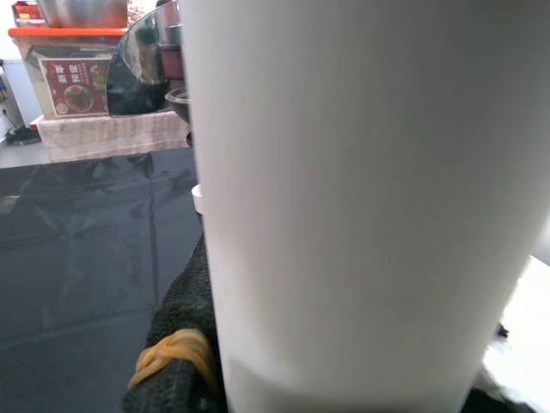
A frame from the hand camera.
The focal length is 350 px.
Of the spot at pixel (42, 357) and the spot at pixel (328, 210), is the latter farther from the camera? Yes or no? No.
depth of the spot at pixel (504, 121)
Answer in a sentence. That's 4.5 centimetres.
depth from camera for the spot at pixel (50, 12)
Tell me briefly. 112.7 centimetres.
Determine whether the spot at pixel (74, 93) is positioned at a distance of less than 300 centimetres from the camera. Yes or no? Yes.
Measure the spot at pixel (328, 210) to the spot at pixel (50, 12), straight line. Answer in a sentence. My estimate is 146.2 centimetres.
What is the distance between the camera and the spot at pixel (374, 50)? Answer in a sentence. Its depth is about 4.3 centimetres.
